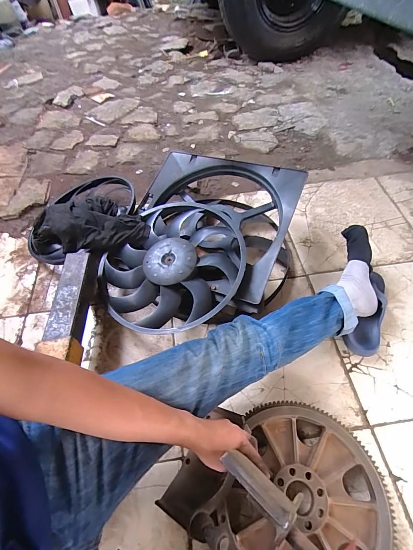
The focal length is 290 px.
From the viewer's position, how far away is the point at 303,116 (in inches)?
53.90

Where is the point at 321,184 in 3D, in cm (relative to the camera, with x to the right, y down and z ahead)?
(43.6, -34.3, 109.2)

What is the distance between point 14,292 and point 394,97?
1.850 m

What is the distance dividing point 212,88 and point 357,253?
4.104ft

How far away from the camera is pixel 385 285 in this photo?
31.54 inches

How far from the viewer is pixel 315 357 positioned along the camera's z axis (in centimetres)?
71.6

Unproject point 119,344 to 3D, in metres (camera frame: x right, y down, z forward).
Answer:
(-0.227, 0.183, 0.752)

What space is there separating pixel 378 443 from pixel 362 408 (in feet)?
0.227

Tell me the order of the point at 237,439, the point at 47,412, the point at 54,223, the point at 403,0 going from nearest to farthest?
1. the point at 47,412
2. the point at 237,439
3. the point at 403,0
4. the point at 54,223

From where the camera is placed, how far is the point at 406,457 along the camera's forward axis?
1.937 feet

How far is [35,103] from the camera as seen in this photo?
4.703 feet

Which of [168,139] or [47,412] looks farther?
[168,139]

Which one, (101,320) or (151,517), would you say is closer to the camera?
(151,517)

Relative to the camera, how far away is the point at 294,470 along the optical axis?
547 mm

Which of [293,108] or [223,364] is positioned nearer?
[223,364]

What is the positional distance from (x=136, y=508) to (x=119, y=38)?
240.2cm

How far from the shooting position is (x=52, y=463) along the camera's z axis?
0.361 metres

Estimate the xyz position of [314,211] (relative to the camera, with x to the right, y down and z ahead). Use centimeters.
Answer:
(38.3, -22.5, 102.1)

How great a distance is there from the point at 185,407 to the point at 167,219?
0.683 m

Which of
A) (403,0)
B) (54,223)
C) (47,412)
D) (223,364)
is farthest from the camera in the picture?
(54,223)

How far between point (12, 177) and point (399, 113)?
1.699 meters

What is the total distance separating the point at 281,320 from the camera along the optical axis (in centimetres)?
60.6

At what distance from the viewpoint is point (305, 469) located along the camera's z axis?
1.788ft
